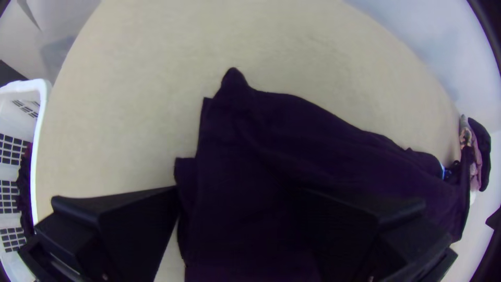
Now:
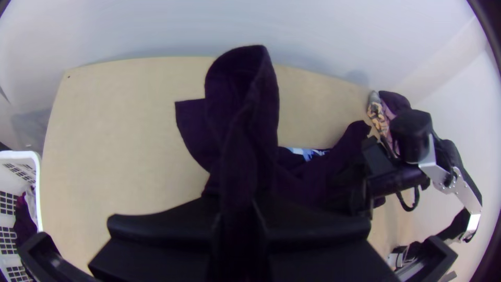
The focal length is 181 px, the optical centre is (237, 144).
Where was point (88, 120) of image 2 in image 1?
[164, 26]
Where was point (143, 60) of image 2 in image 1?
out of view
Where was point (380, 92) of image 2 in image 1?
[468, 119]
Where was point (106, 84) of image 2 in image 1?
out of view
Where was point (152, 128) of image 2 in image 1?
[309, 70]
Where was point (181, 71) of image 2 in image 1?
[335, 9]
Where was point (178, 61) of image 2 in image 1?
out of view
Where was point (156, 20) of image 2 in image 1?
out of view
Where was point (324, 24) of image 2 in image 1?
out of view
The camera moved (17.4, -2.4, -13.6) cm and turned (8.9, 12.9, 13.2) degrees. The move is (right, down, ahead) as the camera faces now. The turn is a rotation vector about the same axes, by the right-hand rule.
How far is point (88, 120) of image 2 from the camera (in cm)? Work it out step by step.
Match in image 1: (164, 26)
Lens distortion: too large to triangulate
Estimated depth: about 26.7 cm
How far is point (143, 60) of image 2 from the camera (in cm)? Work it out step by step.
Match in image 1: out of view, so can't triangulate
Estimated depth: about 34.5 cm
